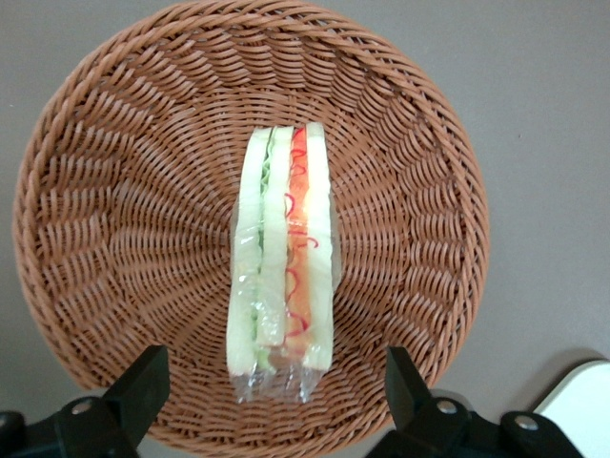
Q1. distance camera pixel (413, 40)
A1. 259 mm

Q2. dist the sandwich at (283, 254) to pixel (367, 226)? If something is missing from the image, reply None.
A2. 108 mm

